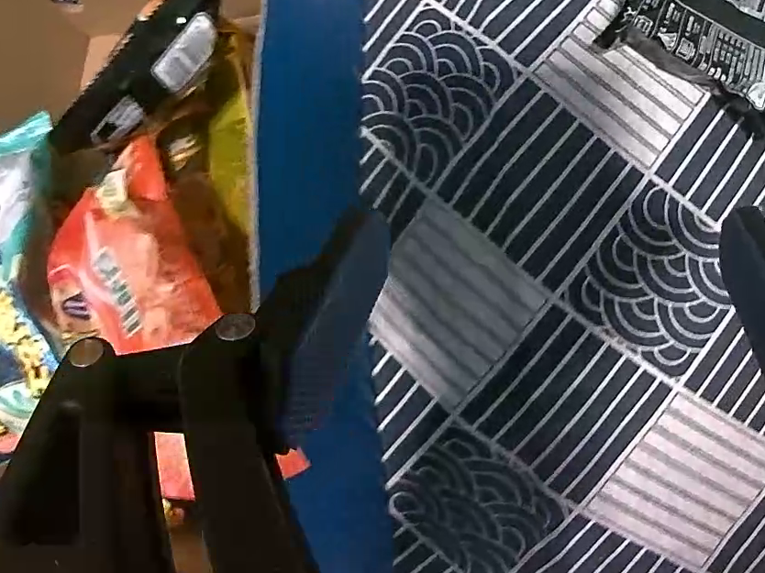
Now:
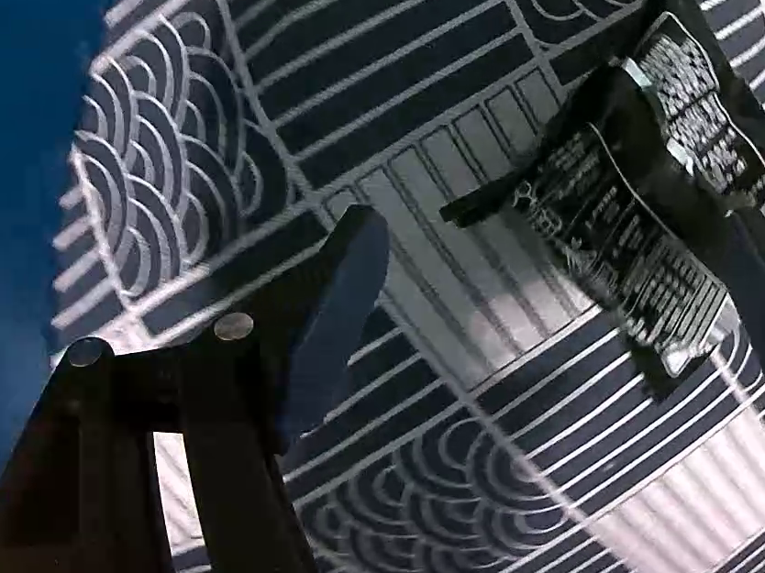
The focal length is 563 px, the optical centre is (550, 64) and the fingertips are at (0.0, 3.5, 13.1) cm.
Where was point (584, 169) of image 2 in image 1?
out of view
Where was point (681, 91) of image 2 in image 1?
out of view
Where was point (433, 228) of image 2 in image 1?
[590, 71]
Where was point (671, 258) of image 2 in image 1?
[722, 36]
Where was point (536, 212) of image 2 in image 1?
[636, 19]
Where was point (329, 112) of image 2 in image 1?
[521, 29]
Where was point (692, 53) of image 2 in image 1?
out of view
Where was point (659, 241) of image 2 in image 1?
[710, 27]
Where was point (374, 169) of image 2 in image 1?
[553, 51]
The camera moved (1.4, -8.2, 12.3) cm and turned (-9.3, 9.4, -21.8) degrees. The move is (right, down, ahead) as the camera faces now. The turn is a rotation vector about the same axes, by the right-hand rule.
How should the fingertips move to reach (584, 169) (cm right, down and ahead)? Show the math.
In image 1: out of view, so can't triangulate
Estimated depth ≈ 12.1 cm
Right of the camera = (x − centre x) × depth / focal length = (584 − 550) × 12.1 / 563 = 0.7 cm
Down from the camera = (y − centre y) × depth / focal length = (169 − 64) × 12.1 / 563 = 2.3 cm
From the fingertips = (right, down, depth) − fingertips = (0.7, 2.3, 12.1) − (0.0, 3.5, 13.1) = (0.7, -1.2, -1.0) cm
Between the fingers? maybe
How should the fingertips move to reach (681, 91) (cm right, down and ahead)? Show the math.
In image 1: out of view, so can't triangulate
Estimated depth ≈ 13.5 cm
Right of the camera = (x − centre x) × depth / focal length = (681 − 550) × 13.5 / 563 = 3.1 cm
Down from the camera = (y − centre y) × depth / focal length = (91 − 64) × 13.5 / 563 = 0.6 cm
From the fingertips = (right, down, depth) − fingertips = (3.1, 0.6, 13.5) − (0.0, 3.5, 13.1) = (3.1, -2.9, 0.4) cm
Between the fingers? no
